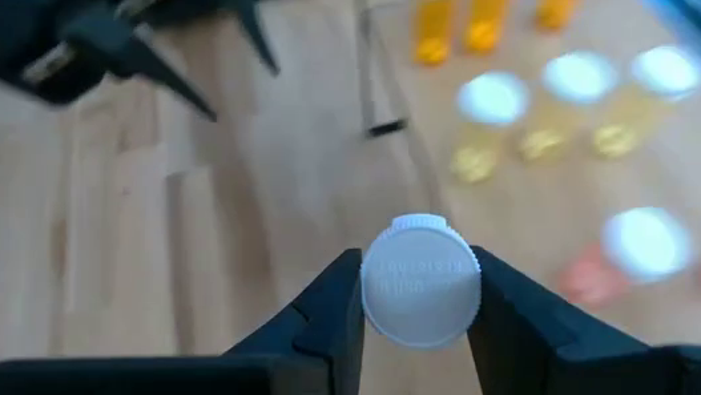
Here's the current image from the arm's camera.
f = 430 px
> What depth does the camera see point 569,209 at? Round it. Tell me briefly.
Point 569,209 lies at roughly 9 inches from the camera.
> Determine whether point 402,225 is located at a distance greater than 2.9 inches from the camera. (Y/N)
Y.
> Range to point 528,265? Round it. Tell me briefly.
Point 528,265 has a depth from the camera of 8 inches.
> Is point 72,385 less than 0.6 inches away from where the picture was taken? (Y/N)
N.
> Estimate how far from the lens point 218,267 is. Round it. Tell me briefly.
Along the camera's viewing axis, point 218,267 is 15 inches out.
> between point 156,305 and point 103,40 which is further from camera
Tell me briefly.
Between point 156,305 and point 103,40, the one lying at greater depth is point 156,305.
